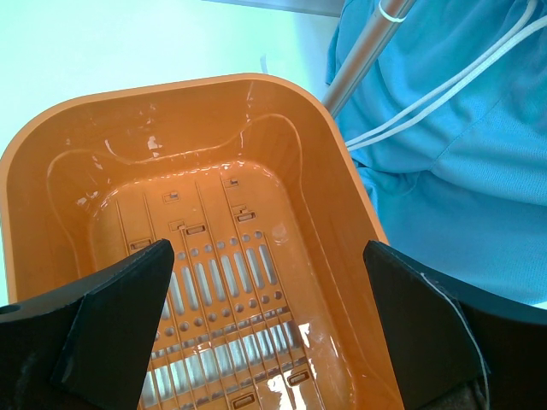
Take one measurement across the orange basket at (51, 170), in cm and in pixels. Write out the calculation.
Actual size ≈ 27.6 cm
Edges: (7, 275), (384, 235)
Size in pixels = √((384 - 7)² + (275 - 235)²) = 379 px
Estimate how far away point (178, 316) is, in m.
0.368
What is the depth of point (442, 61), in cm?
35.6
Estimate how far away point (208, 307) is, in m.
0.377
